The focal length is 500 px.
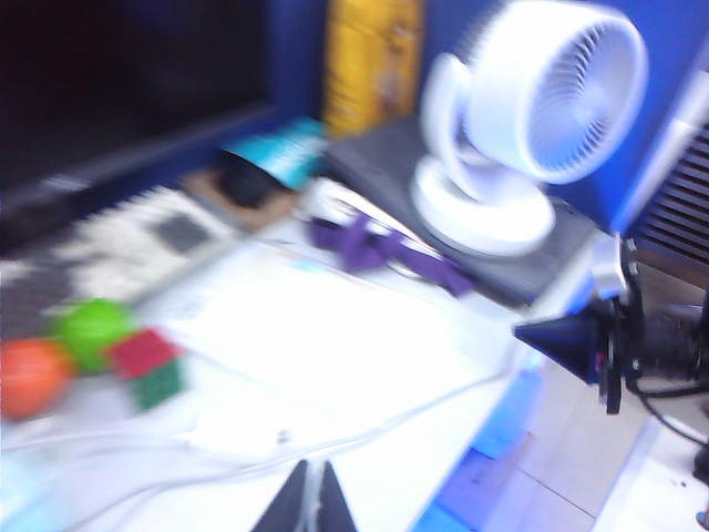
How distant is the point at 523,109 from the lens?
1.796 feet

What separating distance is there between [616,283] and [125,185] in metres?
0.649

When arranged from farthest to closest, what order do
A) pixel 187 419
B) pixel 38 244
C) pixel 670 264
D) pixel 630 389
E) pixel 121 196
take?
pixel 670 264 → pixel 121 196 → pixel 38 244 → pixel 187 419 → pixel 630 389

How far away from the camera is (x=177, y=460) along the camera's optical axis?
48.7cm

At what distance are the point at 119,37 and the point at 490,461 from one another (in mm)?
1292

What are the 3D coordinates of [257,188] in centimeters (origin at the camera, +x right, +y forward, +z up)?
(-16.6, 78.3, 12.2)

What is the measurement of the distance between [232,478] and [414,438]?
187 mm

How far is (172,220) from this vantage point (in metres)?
0.705

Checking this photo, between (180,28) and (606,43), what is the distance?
0.473 m

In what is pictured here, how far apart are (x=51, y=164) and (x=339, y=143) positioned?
0.422 metres

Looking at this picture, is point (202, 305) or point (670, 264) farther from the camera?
point (670, 264)

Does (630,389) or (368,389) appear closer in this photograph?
(630,389)

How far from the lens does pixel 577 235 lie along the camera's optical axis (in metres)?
0.789

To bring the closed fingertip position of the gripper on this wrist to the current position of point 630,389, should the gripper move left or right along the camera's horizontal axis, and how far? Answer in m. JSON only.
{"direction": "right", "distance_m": 0.250}

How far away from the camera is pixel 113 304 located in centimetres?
54.3

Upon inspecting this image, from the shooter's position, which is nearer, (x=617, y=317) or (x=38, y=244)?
(x=617, y=317)

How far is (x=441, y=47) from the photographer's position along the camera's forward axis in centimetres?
90.6

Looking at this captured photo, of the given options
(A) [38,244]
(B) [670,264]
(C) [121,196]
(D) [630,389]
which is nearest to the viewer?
(D) [630,389]

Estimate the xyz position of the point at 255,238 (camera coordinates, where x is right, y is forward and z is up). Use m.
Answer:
(-0.166, 0.765, 0.044)

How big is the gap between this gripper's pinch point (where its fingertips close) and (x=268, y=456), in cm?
43.9

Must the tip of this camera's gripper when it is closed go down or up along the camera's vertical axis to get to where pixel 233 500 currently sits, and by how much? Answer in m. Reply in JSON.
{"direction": "down", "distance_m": 0.175}

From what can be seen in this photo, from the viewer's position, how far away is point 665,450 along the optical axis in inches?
21.38

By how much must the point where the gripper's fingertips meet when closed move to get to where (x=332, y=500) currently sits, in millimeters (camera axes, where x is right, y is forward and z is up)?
(4, -11, -1)

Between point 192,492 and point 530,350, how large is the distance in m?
0.425

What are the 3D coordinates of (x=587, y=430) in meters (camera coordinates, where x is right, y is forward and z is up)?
(0.654, 1.479, -0.478)

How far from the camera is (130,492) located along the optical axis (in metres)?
0.458

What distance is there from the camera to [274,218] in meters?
0.791
